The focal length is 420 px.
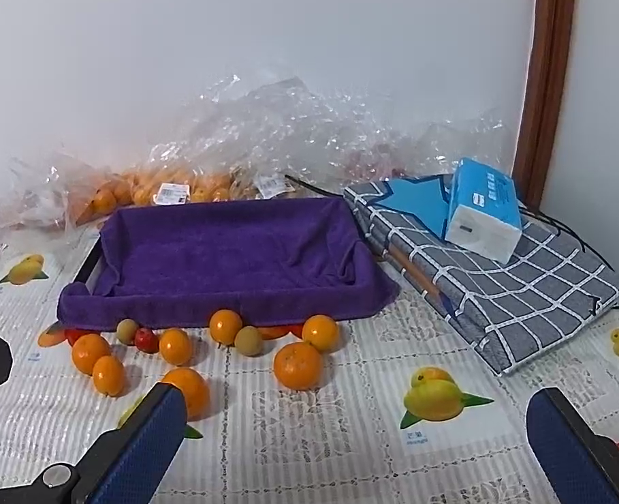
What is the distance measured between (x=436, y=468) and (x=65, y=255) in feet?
1.761

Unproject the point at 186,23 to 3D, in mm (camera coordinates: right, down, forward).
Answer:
(-206, -367, 589)

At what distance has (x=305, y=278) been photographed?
0.467 meters

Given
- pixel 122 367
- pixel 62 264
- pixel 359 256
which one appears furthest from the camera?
pixel 62 264

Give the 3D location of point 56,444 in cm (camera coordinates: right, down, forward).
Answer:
(-22.1, 15.8, 28.4)

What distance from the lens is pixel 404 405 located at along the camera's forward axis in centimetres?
32.7

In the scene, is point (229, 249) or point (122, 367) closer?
point (122, 367)

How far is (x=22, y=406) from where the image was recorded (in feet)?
1.028

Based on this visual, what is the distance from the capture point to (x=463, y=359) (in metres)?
0.369

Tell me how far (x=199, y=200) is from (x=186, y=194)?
2.7cm

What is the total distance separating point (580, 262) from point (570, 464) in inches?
18.27

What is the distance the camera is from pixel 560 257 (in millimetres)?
461

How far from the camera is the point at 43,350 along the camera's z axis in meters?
0.378

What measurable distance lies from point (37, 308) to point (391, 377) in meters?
0.419

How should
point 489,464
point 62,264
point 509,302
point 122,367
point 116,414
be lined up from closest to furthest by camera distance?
point 489,464, point 116,414, point 122,367, point 509,302, point 62,264

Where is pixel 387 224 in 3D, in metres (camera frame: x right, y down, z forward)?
(0.090, -0.033, 0.485)

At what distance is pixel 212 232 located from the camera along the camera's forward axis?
1.842ft

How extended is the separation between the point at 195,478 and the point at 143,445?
22.9cm

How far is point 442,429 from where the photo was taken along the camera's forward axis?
11.83 inches

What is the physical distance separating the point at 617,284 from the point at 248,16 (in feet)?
2.145

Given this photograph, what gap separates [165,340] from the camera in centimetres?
36.3

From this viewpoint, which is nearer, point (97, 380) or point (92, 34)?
point (97, 380)

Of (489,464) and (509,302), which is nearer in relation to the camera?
(489,464)
